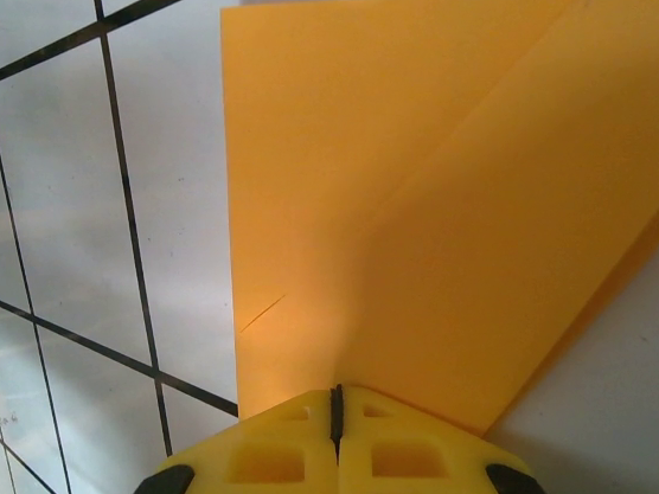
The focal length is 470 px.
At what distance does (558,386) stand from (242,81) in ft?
0.252

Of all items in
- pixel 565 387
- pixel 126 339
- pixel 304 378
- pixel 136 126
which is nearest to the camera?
pixel 565 387

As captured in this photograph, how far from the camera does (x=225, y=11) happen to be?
92 mm

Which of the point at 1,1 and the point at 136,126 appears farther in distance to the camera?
the point at 1,1

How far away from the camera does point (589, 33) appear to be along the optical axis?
56 mm

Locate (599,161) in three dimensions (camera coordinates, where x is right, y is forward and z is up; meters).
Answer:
(0.034, 0.058, 0.011)

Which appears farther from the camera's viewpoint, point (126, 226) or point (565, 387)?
point (126, 226)

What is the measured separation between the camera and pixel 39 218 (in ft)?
0.579

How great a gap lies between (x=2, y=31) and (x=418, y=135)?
16.8cm

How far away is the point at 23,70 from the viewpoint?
0.522 feet

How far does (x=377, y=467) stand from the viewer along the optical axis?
7.2 cm

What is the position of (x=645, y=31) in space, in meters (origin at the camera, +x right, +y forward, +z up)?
(0.036, 0.052, 0.024)

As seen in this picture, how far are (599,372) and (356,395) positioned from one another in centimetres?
4.0

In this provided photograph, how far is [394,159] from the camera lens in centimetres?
7.5

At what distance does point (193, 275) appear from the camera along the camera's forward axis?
0.119m

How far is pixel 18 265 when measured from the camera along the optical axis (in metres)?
0.203

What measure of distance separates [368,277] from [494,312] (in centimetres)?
2.2

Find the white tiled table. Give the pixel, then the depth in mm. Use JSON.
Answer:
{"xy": [45, 191], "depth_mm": 168}
